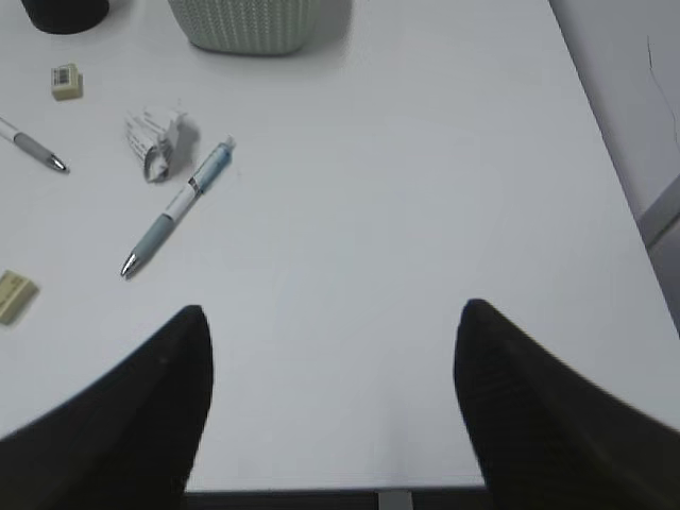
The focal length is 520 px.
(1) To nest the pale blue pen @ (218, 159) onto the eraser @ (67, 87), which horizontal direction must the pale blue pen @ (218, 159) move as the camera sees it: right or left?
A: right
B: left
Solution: B
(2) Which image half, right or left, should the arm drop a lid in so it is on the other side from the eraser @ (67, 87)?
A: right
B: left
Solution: A
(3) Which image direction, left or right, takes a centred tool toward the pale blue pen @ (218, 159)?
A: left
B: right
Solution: A
